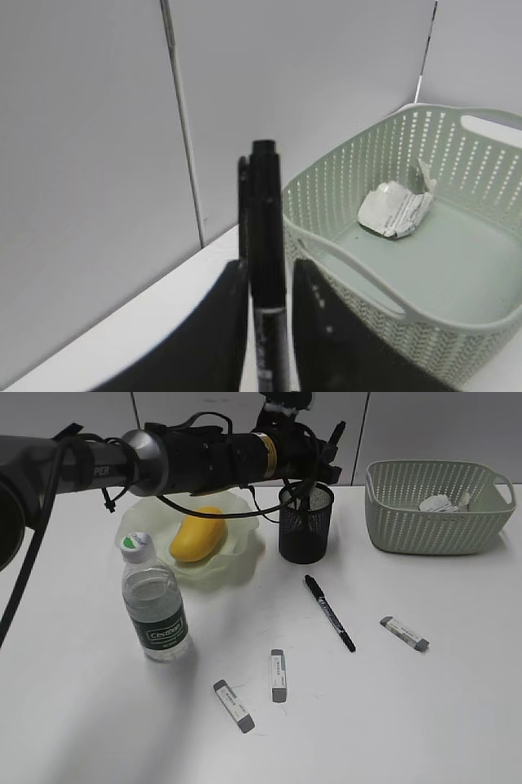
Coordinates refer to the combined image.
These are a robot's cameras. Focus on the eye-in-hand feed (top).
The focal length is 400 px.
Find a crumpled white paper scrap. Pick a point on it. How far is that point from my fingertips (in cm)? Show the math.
Where the fingertips would meet: at (268, 287), depth ≈ 12.0 cm
Crumpled white paper scrap: at (396, 210), depth ≈ 35.1 cm
Forward = object depth − fingertip depth = 35.1 − 12.0 = 23.1 cm
Right of the fingertips ≈ 11.6 cm
Down from the fingertips ≈ -0.6 cm
Straight-line distance = √(forward² + right² + down²) = √(23.1² + 11.6² + (-0.6)²) = 25.9 cm
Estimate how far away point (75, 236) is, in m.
0.254
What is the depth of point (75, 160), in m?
0.233
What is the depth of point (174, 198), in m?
0.304
